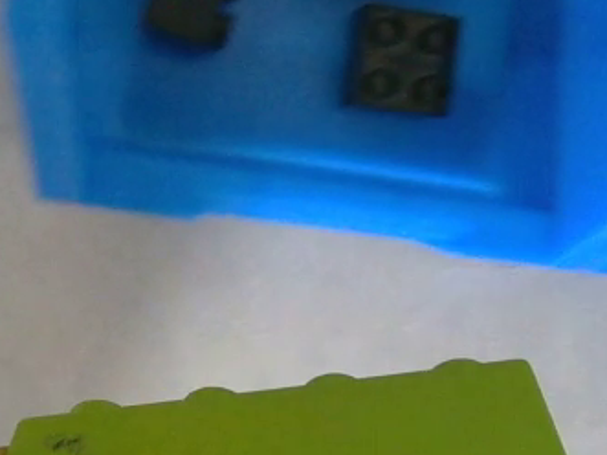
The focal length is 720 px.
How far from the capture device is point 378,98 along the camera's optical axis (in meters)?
0.225

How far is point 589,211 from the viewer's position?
18.8 cm

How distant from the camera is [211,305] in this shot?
0.246m

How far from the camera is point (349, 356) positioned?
25.8 cm

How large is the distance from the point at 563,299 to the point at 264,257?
113 millimetres

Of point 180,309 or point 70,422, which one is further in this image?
point 180,309

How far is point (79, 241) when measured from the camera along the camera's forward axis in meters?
0.235

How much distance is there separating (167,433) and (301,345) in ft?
0.581

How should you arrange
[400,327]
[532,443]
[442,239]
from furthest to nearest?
1. [400,327]
2. [442,239]
3. [532,443]

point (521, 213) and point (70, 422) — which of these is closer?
point (70, 422)

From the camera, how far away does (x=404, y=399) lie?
7.9 centimetres

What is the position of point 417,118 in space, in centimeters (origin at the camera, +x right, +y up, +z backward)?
(3.8, 3.7, -24.5)

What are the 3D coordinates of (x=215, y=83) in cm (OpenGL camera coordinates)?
(-2.9, 4.7, -23.3)

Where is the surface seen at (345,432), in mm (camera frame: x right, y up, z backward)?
(4, -22, -76)

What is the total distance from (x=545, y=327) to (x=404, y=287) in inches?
2.27

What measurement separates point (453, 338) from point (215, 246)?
0.306ft

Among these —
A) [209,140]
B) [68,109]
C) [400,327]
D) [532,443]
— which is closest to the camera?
[532,443]

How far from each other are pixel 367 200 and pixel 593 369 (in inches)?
5.45

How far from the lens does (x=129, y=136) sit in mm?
227

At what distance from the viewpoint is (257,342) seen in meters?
0.250

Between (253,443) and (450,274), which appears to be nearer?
(253,443)

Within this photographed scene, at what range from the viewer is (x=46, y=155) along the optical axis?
15.8cm

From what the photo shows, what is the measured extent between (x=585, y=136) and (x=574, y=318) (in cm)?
10.1
